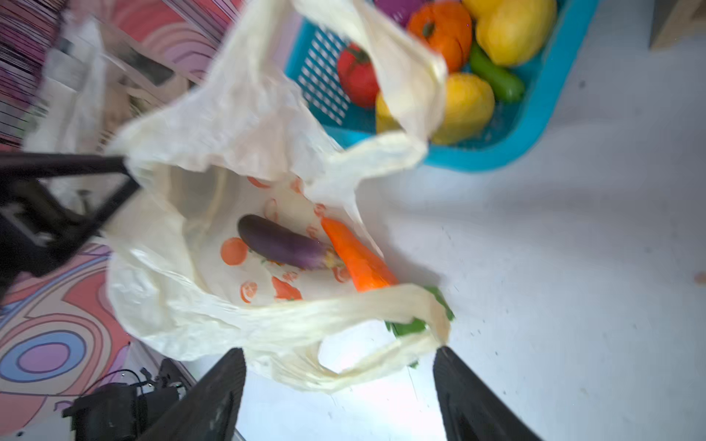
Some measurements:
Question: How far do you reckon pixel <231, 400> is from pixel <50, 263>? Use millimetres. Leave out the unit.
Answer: 166

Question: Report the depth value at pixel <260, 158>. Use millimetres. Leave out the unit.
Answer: 210

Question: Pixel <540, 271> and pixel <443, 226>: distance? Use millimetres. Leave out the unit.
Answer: 86

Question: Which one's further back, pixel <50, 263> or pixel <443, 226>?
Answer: pixel <443, 226>

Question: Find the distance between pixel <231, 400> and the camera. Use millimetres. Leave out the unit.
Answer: 82

